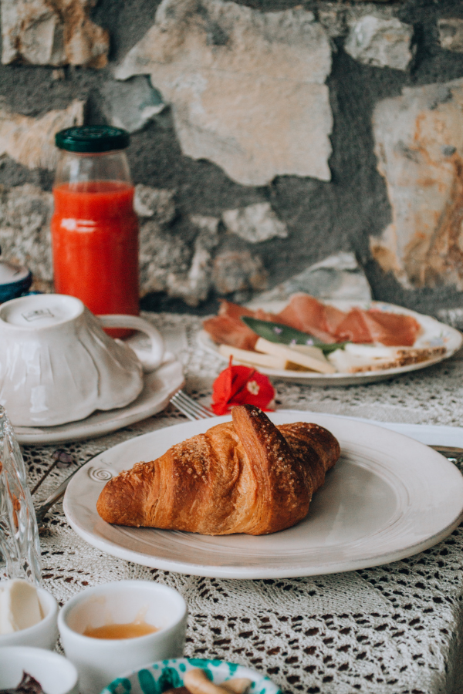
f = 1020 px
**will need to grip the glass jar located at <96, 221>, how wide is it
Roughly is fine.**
8 centimeters

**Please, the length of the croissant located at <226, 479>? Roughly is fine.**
15 centimeters

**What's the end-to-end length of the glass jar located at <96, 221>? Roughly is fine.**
19 centimeters

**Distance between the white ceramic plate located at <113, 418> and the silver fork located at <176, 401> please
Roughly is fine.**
6 centimeters

